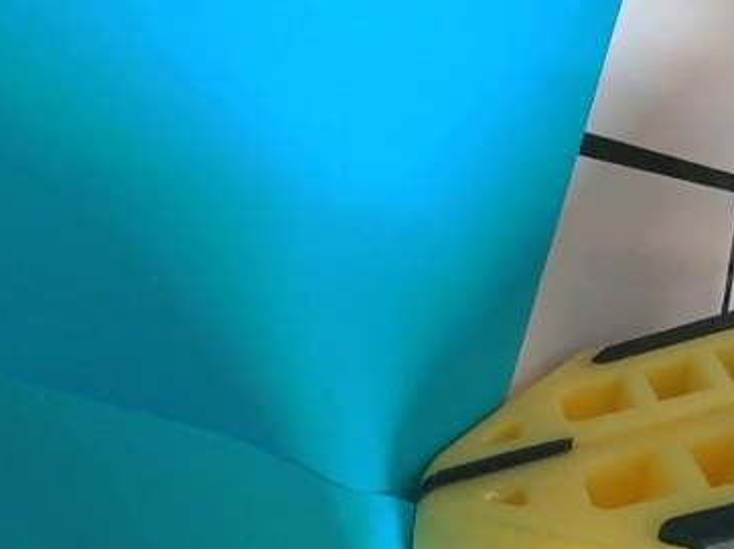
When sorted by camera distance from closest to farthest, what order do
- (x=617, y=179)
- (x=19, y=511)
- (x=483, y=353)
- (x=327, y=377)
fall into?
(x=19, y=511)
(x=327, y=377)
(x=483, y=353)
(x=617, y=179)

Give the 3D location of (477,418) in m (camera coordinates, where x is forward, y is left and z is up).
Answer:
(0.123, -0.017, -0.022)

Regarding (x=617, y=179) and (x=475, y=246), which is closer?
(x=475, y=246)

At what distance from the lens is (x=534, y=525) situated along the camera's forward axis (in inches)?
3.72

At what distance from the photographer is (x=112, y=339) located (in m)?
0.082

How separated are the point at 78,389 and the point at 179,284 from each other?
0.015 meters

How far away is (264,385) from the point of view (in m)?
0.095

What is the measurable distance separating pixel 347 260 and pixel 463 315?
24 mm

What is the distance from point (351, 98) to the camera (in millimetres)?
99

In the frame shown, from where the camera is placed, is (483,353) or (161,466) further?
(483,353)

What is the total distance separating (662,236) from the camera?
0.515 feet

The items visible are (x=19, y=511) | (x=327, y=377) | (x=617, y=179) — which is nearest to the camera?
(x=19, y=511)

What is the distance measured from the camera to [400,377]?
11.0 cm

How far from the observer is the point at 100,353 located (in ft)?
0.266

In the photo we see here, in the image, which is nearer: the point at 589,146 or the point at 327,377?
the point at 327,377

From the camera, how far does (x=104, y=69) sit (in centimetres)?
7.9

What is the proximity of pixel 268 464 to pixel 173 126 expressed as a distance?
40mm

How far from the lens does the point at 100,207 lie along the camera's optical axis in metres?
0.080

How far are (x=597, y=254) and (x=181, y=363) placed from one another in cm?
8.2

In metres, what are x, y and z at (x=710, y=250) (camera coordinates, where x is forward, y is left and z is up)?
(0.174, -0.077, 0.006)

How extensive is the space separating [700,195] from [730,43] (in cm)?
3.3

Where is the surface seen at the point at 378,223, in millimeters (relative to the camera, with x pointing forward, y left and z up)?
(104, -2, 6)

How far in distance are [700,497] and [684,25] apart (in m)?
0.100
